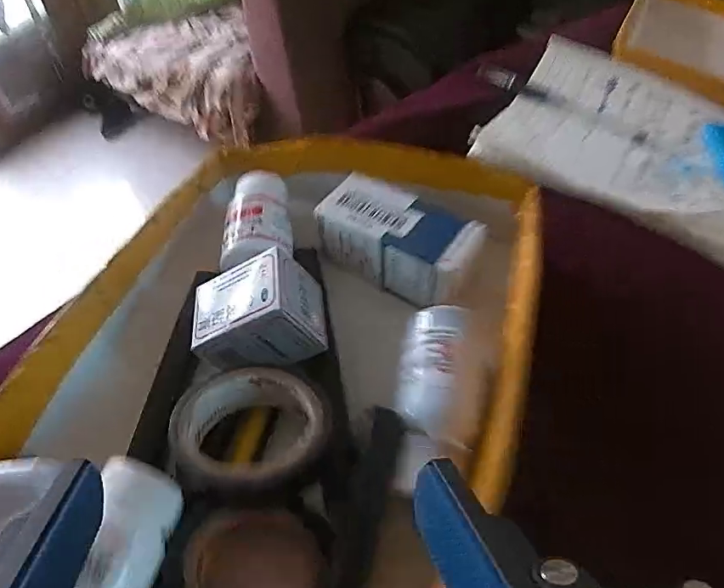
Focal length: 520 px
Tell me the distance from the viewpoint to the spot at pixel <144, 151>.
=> 1.983 metres
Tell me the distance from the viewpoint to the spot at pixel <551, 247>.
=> 0.277 metres
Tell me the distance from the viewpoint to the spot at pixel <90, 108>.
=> 2.444 metres
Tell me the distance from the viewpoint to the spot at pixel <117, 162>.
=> 1.969 metres
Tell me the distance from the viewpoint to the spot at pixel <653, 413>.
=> 0.204 metres
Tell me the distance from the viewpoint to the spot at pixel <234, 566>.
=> 0.156 metres
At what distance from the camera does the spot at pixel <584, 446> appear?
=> 0.199 metres
